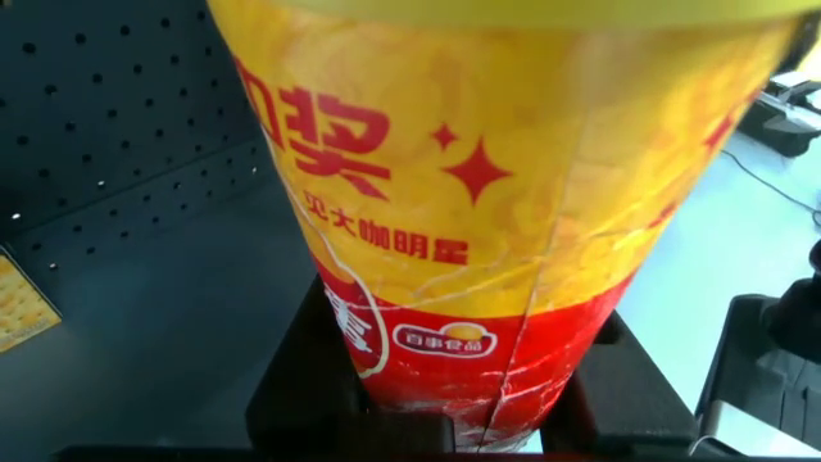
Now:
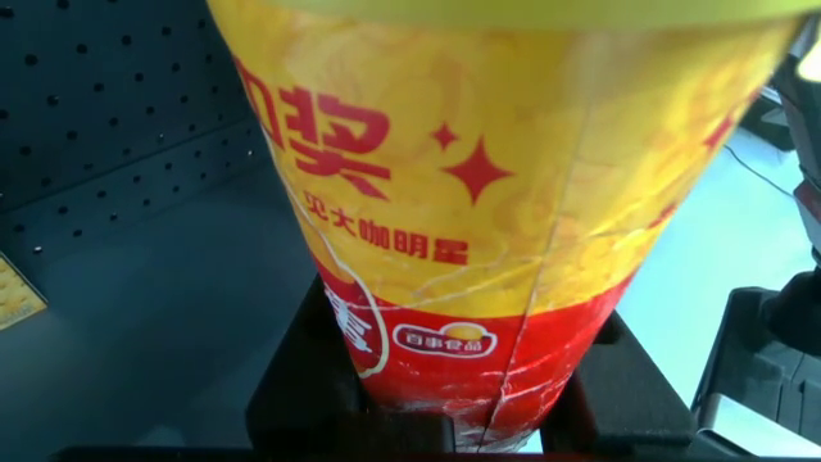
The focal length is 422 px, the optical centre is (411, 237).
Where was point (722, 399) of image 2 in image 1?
[724, 407]
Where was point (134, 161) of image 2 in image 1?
[143, 180]
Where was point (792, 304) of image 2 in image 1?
[792, 311]
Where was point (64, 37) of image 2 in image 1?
[80, 69]
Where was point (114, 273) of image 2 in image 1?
[125, 288]
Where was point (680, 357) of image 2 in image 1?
[684, 364]
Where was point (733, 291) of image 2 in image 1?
[733, 299]
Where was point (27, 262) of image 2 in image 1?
[44, 278]
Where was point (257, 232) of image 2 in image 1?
[261, 247]
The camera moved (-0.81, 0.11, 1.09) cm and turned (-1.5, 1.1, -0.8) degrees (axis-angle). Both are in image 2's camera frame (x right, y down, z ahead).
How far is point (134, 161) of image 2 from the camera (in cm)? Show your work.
Match in image 1: (143, 180)
Lens distortion: small
Without the rotation = (143, 180) rotated by (1.5, -1.1, 0.8) degrees = (131, 164)
Shift in x = 131 - 134 = -3 px, too small to triangulate
Estimated depth ~ 30.1 cm
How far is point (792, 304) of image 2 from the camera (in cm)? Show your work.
Match in image 1: (792, 311)
Lens distortion: small
Without the rotation = (792, 311) rotated by (1.5, -1.1, 0.8) degrees = (775, 304)
Shift in x = 775 - 792 = -17 px
Pixels from centre = 775 - 411 = 364 px
Depth = (focal length * move right - pixels from centre * move ahead) / shift = (422 * (-0.81) - 364 * 1.09) / (-17) = (-341.82 - 396.76) / (-17) = -738.58 / (-17) = 43.4 cm
